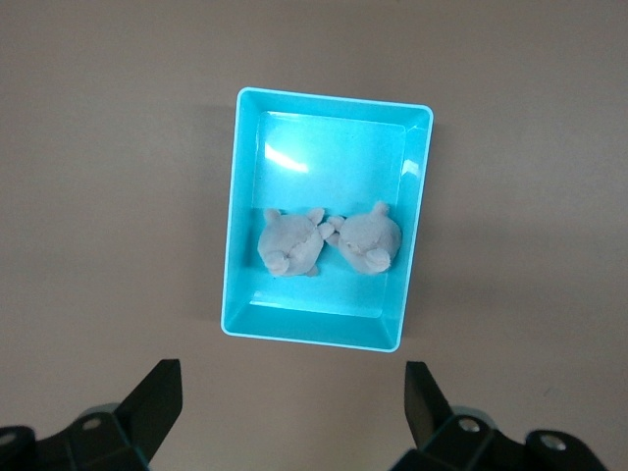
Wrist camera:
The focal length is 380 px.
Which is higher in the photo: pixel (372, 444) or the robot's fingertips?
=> The robot's fingertips are higher in the photo.
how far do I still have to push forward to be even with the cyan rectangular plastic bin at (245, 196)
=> Roughly 38.8 centimetres ahead of the tips.
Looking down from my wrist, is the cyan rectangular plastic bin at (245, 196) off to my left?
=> yes
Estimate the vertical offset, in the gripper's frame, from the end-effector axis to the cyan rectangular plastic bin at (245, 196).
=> Move the gripper 9.0 centimetres up.
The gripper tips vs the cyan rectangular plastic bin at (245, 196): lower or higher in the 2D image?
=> The gripper tips are lower in the 2D image.
